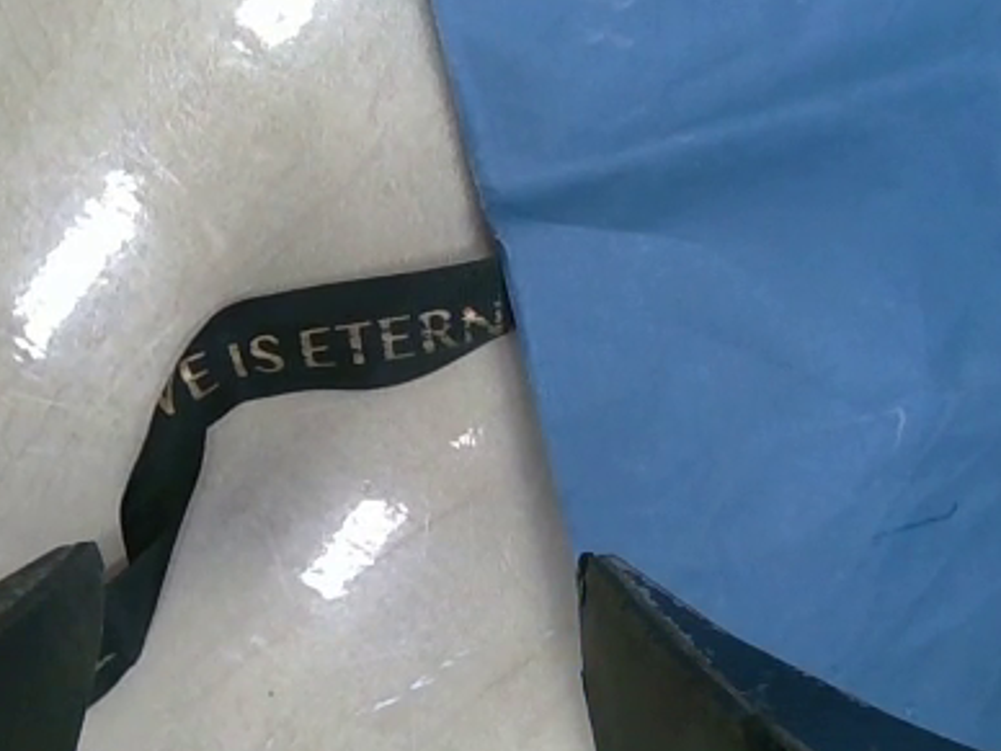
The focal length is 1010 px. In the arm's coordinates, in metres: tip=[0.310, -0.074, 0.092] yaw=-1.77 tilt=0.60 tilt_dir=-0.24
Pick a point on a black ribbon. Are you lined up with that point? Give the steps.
Black ribbon: pixel (380, 331)
Spot straight below the gripper: (341, 431)
Gap right in the image ≈ 0.009 m
Gap up in the image ≈ 0.023 m
Image right, in the arm's axes = (cos(yaw), sin(yaw)) = (cos(-1.77), sin(-1.77)) = (-0.198, -0.980)
Image up, in the arm's axes = (-sin(yaw), cos(yaw)) = (0.980, -0.198)
Move = gap right × image right + gap up × image up = 0.009 × (-0.198, -0.980) + 0.023 × (0.980, -0.198) = (0.021, -0.013) m
Target = tip + move = (0.310, -0.074) + (0.021, -0.013) = (0.331, -0.087) m
Length of the move = √(0.021² + (-0.013)²) = 0.025 m
Lined up (within 0.02 m)? 0.025 ≥ 0.02, so no
